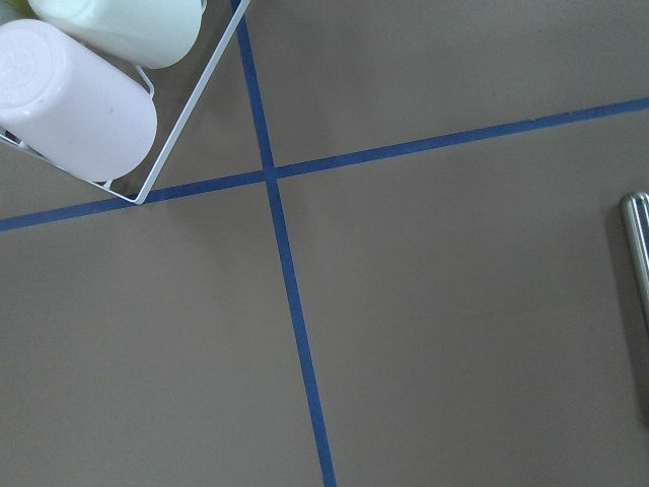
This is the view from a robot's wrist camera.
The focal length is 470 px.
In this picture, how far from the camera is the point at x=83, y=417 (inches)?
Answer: Roughly 15.1 in from the viewpoint.
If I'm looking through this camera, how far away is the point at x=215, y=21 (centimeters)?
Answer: 40.5 cm or so.
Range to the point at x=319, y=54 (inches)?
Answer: Estimated at 16.1 in.
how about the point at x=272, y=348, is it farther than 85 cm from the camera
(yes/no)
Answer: no
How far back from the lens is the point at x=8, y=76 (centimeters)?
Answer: About 23.4 cm.
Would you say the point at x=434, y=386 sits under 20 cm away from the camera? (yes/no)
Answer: no
